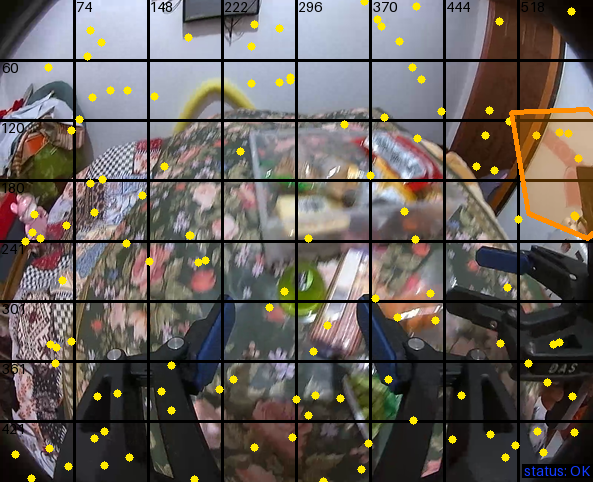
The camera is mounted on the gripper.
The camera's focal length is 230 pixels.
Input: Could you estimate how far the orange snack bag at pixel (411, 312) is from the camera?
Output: about 16.2 cm
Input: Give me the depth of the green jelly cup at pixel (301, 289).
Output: about 19.3 cm
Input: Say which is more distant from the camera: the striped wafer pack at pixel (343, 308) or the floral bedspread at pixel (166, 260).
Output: the floral bedspread
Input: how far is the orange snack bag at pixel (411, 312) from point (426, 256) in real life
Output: about 11.8 cm
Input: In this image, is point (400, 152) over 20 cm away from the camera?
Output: yes
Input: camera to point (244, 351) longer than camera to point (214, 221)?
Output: no
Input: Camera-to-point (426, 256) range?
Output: about 25.2 cm
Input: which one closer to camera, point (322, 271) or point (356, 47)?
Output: point (322, 271)
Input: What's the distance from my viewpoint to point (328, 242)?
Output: about 23.2 cm
